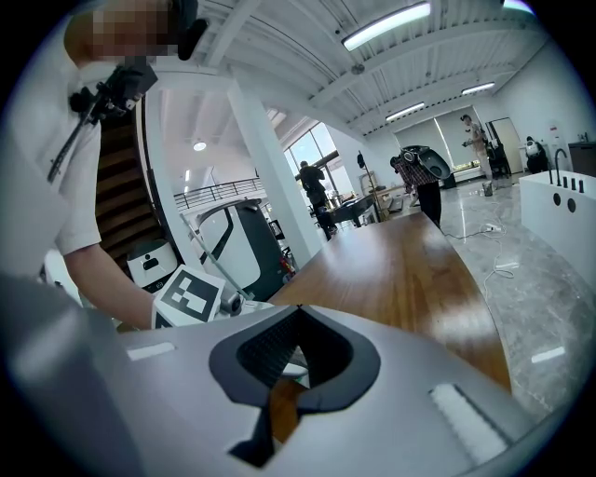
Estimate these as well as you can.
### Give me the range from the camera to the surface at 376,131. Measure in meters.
4.06

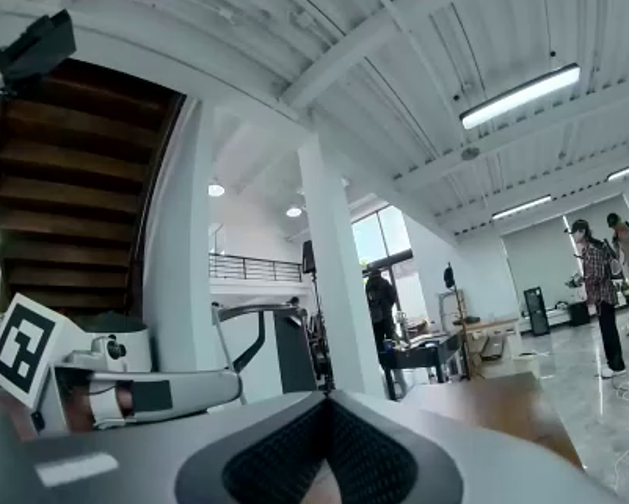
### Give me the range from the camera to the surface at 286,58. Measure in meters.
1.49

